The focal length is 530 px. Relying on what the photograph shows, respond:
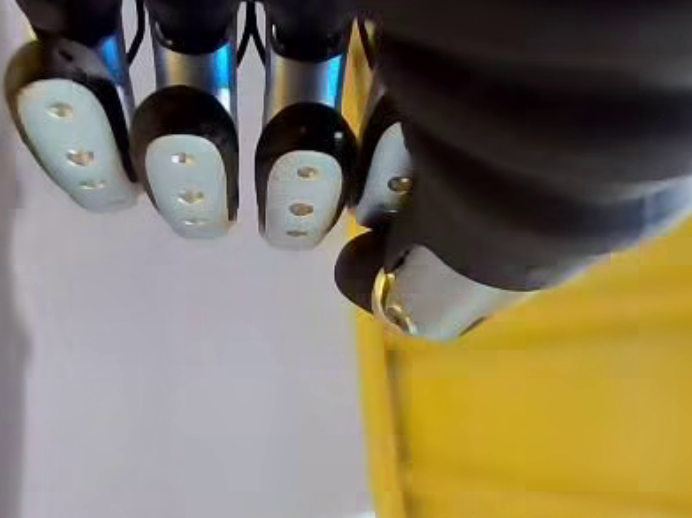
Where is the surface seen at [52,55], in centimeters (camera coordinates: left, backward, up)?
(5.1, -9.0, 3.5)

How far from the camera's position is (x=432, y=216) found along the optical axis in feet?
0.267

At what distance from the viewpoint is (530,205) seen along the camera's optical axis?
0.218 feet

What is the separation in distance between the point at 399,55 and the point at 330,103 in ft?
0.172

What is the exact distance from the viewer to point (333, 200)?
118mm

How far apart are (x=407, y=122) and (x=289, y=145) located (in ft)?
0.129

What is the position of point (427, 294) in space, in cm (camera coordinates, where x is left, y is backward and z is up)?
(-1.5, -9.9, -0.7)

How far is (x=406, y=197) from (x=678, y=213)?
4.3 centimetres

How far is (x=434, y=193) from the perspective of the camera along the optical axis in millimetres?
77

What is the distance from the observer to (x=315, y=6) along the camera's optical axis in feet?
0.247

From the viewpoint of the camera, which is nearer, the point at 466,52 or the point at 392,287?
the point at 466,52

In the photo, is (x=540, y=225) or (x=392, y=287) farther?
(x=392, y=287)

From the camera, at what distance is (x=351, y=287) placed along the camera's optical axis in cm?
11.9

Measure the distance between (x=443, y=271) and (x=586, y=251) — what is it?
2.4 centimetres

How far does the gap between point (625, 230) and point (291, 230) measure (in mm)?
75

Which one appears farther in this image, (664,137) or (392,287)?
(392,287)

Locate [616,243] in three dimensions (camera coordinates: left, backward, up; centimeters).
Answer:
(-3.4, -6.9, 0.2)

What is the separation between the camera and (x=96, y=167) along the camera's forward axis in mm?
117

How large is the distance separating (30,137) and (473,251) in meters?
0.090

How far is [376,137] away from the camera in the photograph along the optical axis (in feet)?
0.319

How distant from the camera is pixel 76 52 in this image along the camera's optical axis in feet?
0.299
